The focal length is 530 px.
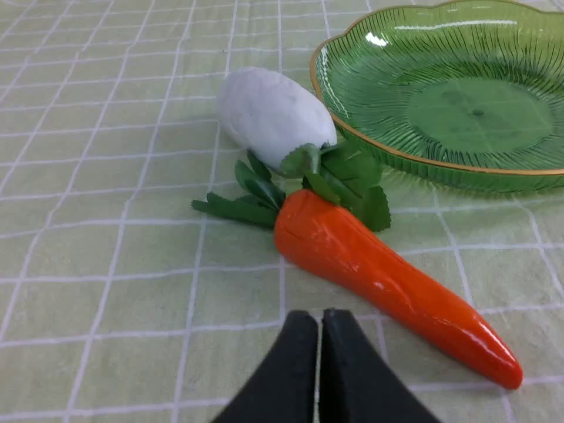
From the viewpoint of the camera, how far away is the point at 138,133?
41.2 cm

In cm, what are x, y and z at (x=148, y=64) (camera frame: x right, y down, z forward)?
(-12.2, -13.5, 49.8)

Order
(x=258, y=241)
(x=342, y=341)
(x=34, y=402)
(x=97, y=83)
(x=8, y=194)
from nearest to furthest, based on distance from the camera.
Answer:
1. (x=342, y=341)
2. (x=34, y=402)
3. (x=258, y=241)
4. (x=8, y=194)
5. (x=97, y=83)

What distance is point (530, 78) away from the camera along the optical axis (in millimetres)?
422

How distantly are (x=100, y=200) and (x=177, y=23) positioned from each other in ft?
0.935

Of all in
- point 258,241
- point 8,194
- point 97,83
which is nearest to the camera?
point 258,241

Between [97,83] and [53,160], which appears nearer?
[53,160]

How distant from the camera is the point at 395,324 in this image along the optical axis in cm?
25.9

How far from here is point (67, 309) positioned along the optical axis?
28.6cm

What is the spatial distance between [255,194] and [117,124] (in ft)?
0.540

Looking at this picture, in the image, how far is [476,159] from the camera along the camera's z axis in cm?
35.4

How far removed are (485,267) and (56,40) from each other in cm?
47.3

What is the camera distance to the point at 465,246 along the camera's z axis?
0.293 metres

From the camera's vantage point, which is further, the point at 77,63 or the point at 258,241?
the point at 77,63

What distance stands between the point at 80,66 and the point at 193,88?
122 millimetres

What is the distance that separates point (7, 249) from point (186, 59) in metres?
0.252

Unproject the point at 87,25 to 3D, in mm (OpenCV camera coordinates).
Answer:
(-202, -195, 571)

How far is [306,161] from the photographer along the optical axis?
0.951ft

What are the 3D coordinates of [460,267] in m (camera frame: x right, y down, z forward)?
(0.097, 0.030, 0.283)

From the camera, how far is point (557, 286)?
26.9cm

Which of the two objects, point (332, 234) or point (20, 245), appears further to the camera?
point (20, 245)

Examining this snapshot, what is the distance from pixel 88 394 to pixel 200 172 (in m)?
0.167

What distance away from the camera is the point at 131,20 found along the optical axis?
22.68 inches
